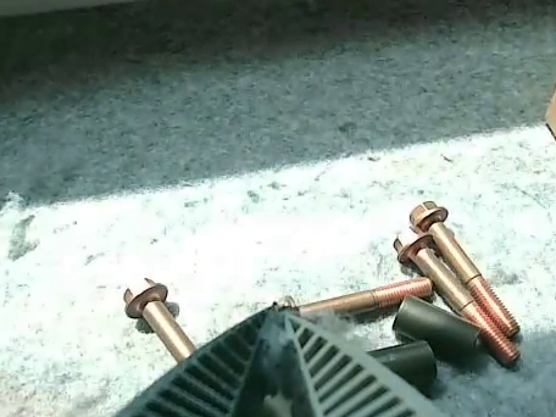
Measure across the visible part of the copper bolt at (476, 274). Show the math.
Actual size ≈ 7.0 cm
Opposite edges: (418, 204), (516, 321)
Apparent size = √((516 - 418)² + (321 - 204)²) = 153 px
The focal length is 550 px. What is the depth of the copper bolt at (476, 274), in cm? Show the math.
Depth = focal length × actual size / apparent size = 550 × 7.0 / 153 = 25.2 cm
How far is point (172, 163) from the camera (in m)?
0.310
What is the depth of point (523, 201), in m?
0.292
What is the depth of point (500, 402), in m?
0.224
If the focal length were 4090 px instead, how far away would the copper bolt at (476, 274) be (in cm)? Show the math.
Depth = focal length × actual size / apparent size = 4090 × 7.0 / 153 = 187.1 cm
